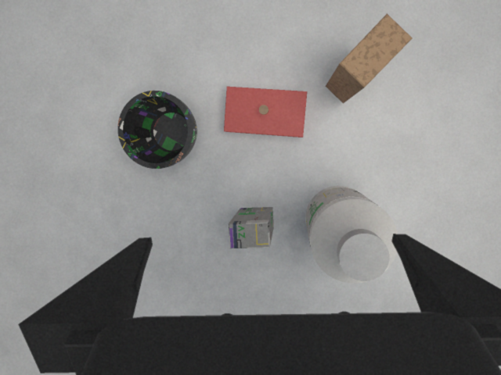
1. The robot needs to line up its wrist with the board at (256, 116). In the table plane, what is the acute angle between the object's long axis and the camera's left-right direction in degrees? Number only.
4
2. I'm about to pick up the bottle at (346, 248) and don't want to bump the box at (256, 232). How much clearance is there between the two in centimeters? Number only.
3.0
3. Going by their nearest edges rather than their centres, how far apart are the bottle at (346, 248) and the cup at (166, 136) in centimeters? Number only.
11.3
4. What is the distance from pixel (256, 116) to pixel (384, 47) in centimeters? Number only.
12.9
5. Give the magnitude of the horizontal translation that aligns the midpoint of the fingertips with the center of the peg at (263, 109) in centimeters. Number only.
7.4
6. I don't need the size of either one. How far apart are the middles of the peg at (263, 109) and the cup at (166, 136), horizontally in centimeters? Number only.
9.0
